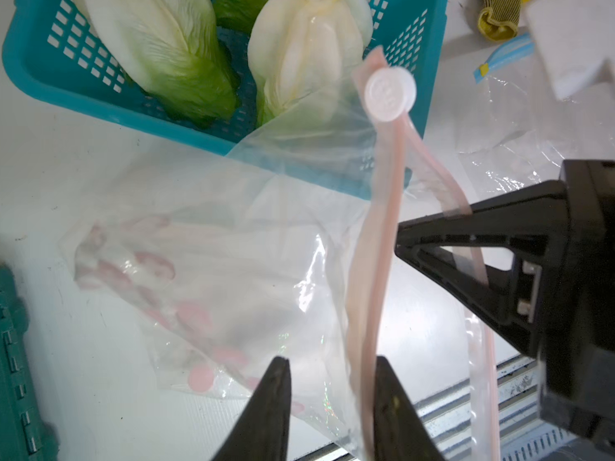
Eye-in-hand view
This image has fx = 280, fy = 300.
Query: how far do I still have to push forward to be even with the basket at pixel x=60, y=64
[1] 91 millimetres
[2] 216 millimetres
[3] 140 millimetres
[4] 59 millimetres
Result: 2
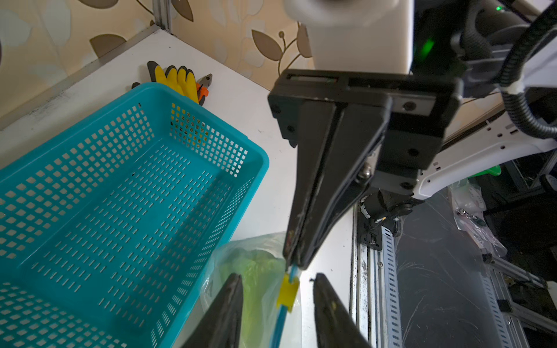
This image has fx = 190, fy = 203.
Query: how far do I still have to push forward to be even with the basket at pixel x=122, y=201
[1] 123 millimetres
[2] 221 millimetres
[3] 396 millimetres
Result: 2
